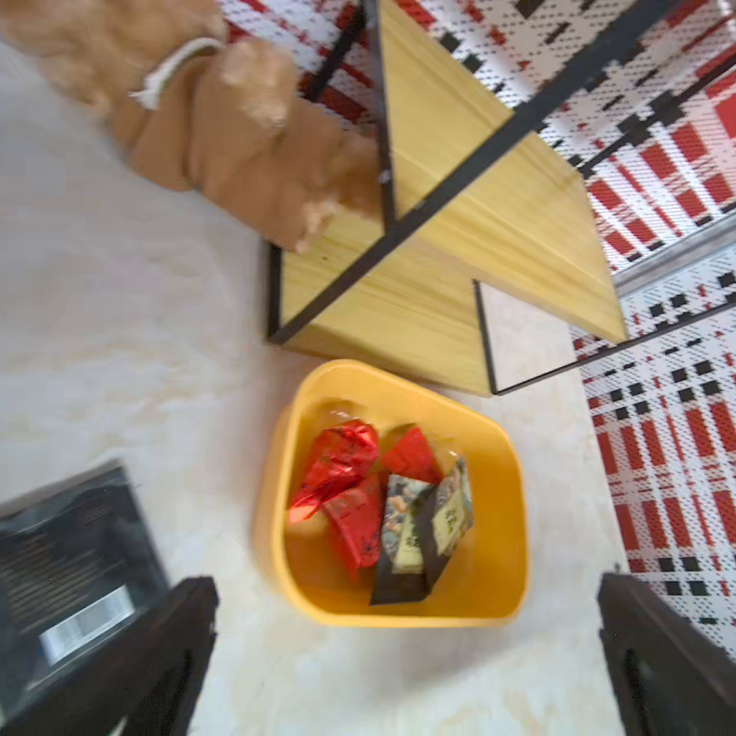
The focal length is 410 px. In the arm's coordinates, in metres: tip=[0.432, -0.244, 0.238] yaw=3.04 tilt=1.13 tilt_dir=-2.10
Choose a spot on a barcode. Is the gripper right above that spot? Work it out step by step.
Barcode: at (102, 614)
Going straight down, the gripper lands at: (157, 602)
Error right in the picture ~ -0.027 m
Error up in the picture ~ -0.005 m
Picture right, in the arm's axes = (cos(yaw), sin(yaw)) = (cos(3.04), sin(3.04)) = (-0.995, 0.101)
Picture up, in the arm's axes = (-sin(yaw), cos(yaw)) = (-0.101, -0.995)
Move = error right * picture right + error up * picture up = -0.027 * (-0.995, 0.101) + (-0.005) * (-0.101, -0.995) = (0.027, 0.002) m
Goal = tip + move = (0.432, -0.244) + (0.027, 0.002) = (0.459, -0.242) m
Length of the move = sqrt(0.027**2 + 0.002**2) = 0.027 m
Lined up (within 0.02 m)? 0.027 >= 0.02, so no
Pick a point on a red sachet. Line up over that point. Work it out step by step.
Red sachet: at (344, 453)
Going straight down, the gripper lands at: (157, 602)
Error right in the picture ~ 0.086 m
Error up in the picture ~ 0.089 m
Picture right, in the arm's axes = (cos(yaw), sin(yaw)) = (cos(3.04), sin(3.04)) = (-0.995, 0.101)
Picture up, in the arm's axes = (-sin(yaw), cos(yaw)) = (-0.101, -0.995)
Move = error right * picture right + error up * picture up = 0.086 * (-0.995, 0.101) + 0.089 * (-0.101, -0.995) = (-0.095, -0.080) m
Goal = tip + move = (0.432, -0.244) + (-0.095, -0.080) = (0.337, -0.324) m
Length of the move = sqrt((-0.095)**2 + (-0.080)**2) = 0.124 m
Already lined up (within 0.02 m)? 0.124 >= 0.02, so no
